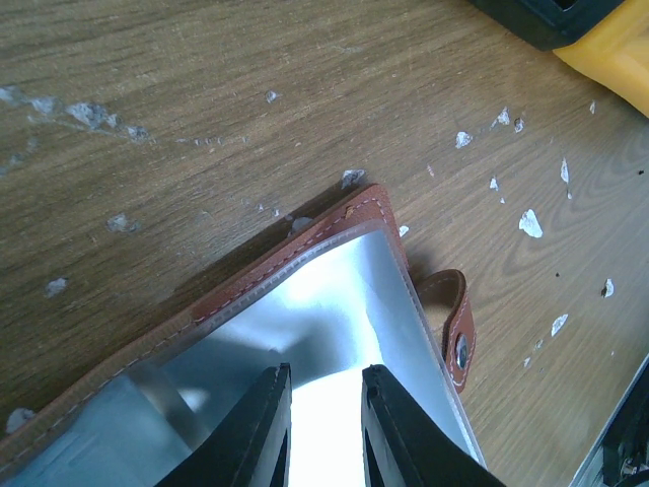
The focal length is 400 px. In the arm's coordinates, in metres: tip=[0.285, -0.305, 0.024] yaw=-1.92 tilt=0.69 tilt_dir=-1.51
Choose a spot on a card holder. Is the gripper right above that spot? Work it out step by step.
Card holder: at (350, 294)
Spot straight below the gripper: (311, 380)
Error right in the image ≈ 0.010 m
Error up in the image ≈ 0.022 m
Image right, in the arm's axes = (cos(yaw), sin(yaw)) = (cos(-1.92), sin(-1.92)) = (-0.342, -0.940)
Image up, in the arm's axes = (-sin(yaw), cos(yaw)) = (0.940, -0.342)
Move = error right × image right + error up × image up = 0.010 × (-0.342, -0.940) + 0.022 × (0.940, -0.342) = (0.017, -0.017) m
Target = tip + move = (0.285, -0.305) + (0.017, -0.017) = (0.302, -0.322) m
Length of the move = √(0.017² + (-0.017)²) = 0.024 m
Lined up (within 0.02 m)? 0.024 ≥ 0.02, so no
